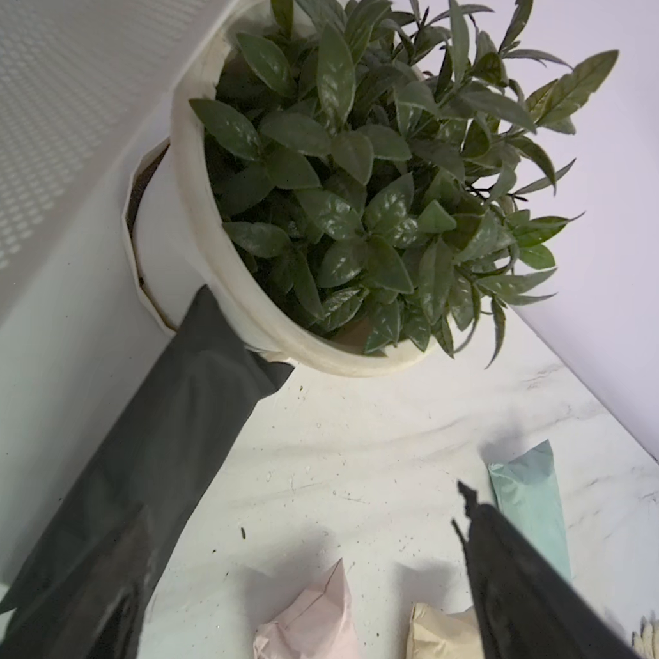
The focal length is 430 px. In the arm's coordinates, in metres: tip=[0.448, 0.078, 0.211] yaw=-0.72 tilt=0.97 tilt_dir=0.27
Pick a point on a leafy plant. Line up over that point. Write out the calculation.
Leafy plant: at (364, 155)
Going straight down, the gripper lands at: (116, 468)
Error right in the picture ≈ 0.017 m
Error up in the picture ≈ 0.094 m
Picture right, in the arm's axes = (cos(yaw), sin(yaw)) = (cos(-0.72), sin(-0.72)) = (0.752, -0.659)
Picture up, in the arm's axes = (-sin(yaw), cos(yaw)) = (0.659, 0.752)
Move = error right · picture right + error up · picture up = 0.017 · (0.752, -0.659) + 0.094 · (0.659, 0.752) = (0.075, 0.059) m
Target = tip + move = (0.448, 0.078) + (0.075, 0.059) = (0.523, 0.137) m
Length of the move = √(0.075² + 0.059²) = 0.095 m
Already lined up (within 0.02 m)? 0.095 ≥ 0.02, so no
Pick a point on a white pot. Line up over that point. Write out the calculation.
White pot: at (194, 238)
Going straight down, the gripper lands at: (116, 468)
Error right in the picture ≈ -0.014 m, after correcting for the viewing angle (in raw pixels, the point is right of the landing spot)
Error up in the picture ≈ 0.077 m
Picture right, in the arm's axes = (cos(yaw), sin(yaw)) = (cos(-0.72), sin(-0.72)) = (0.752, -0.659)
Picture up, in the arm's axes = (-sin(yaw), cos(yaw)) = (0.659, 0.752)
Move = error right · picture right + error up · picture up = -0.014 · (0.752, -0.659) + 0.077 · (0.659, 0.752) = (0.040, 0.067) m
Target = tip + move = (0.448, 0.078) + (0.040, 0.067) = (0.488, 0.145) m
Length of the move = √(0.040² + 0.067²) = 0.078 m
Already lined up (within 0.02 m)? 0.078 ≥ 0.02, so no
